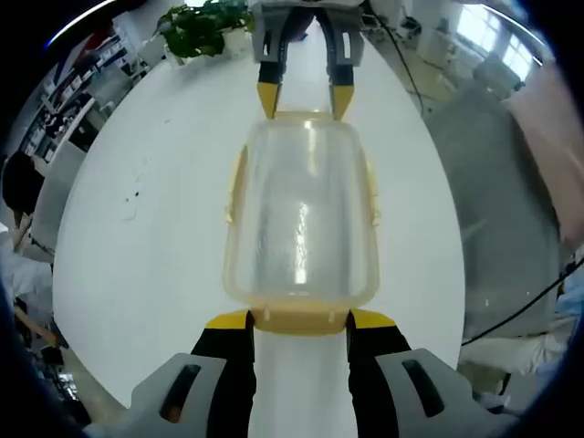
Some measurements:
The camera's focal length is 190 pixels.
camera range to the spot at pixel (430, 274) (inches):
8.4
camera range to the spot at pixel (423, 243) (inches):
9.0
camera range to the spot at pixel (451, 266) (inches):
8.4
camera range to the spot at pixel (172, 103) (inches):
15.4
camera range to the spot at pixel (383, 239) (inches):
9.2
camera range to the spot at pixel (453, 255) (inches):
8.6
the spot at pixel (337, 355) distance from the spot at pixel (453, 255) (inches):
8.7
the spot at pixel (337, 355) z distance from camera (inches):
7.3
